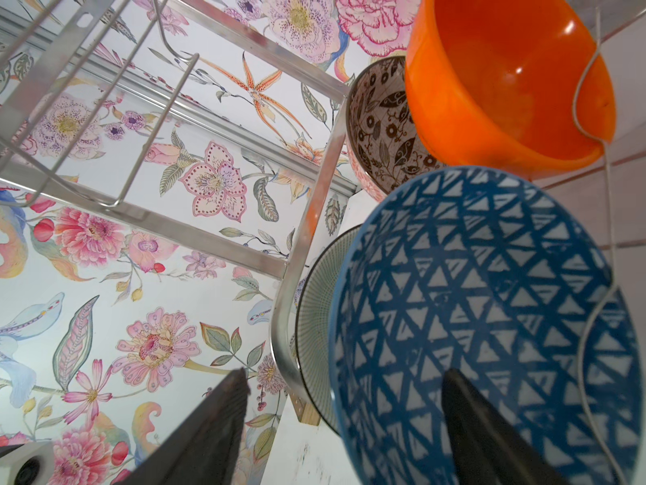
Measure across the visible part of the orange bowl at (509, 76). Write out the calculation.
Physical size ≈ 10.5 cm
Opposite edges: (405, 89), (613, 89)
Size in pixels = 613 - 405 = 208 px
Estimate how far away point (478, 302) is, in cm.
13.5
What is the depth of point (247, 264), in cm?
18.6
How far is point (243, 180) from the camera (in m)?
0.66
